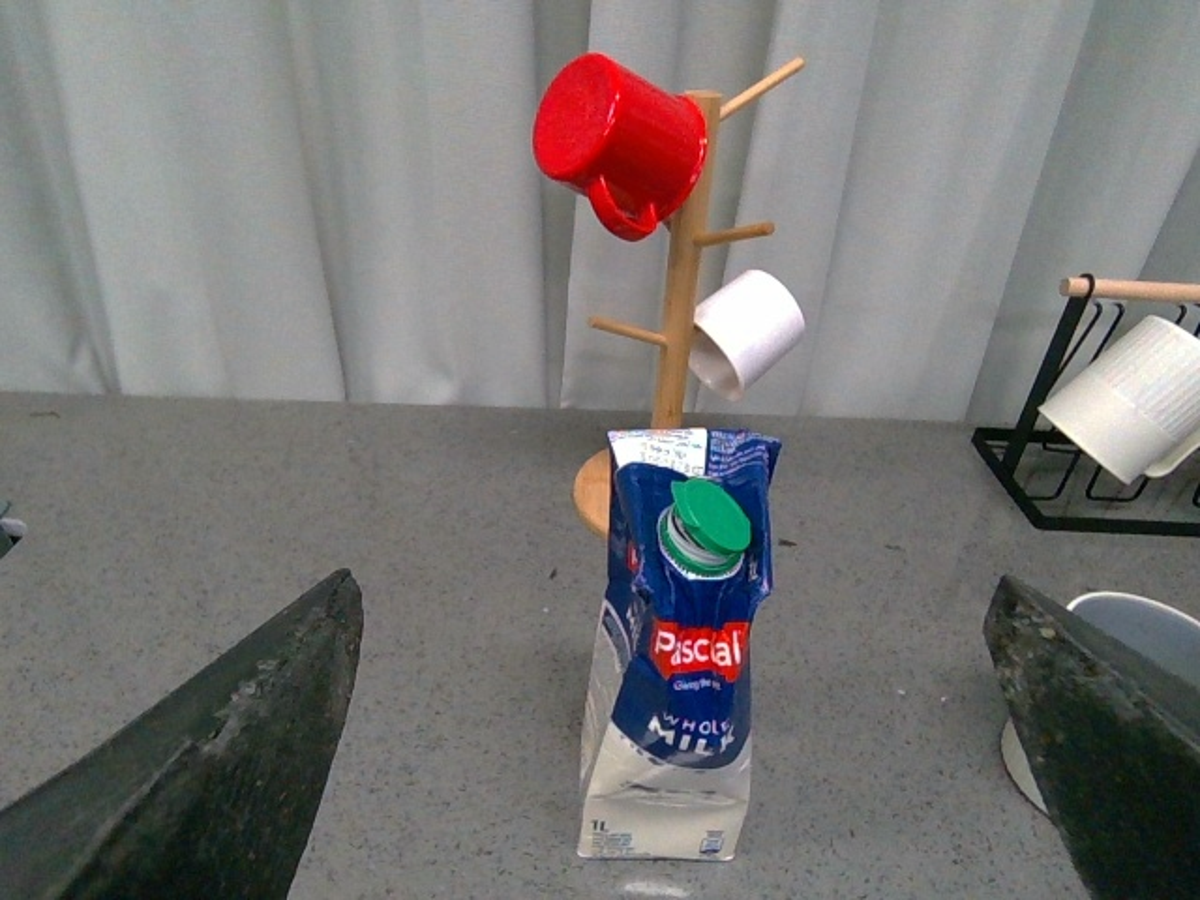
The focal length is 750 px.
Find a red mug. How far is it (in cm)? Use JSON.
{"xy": [619, 139], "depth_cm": 37.7}
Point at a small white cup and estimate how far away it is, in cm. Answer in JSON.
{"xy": [752, 319], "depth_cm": 50.6}
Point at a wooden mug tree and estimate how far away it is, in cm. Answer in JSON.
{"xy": [689, 224], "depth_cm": 45.7}
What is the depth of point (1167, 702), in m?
0.073
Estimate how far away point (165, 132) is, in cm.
55.9
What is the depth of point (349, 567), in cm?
50.8
